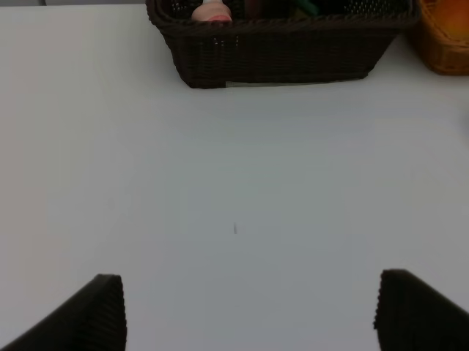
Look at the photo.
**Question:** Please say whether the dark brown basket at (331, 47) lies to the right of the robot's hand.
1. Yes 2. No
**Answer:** 1

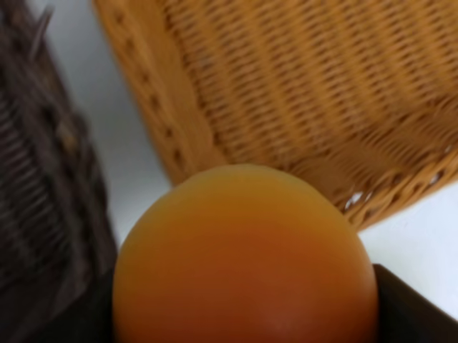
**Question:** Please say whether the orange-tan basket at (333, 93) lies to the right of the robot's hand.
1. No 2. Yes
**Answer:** 2

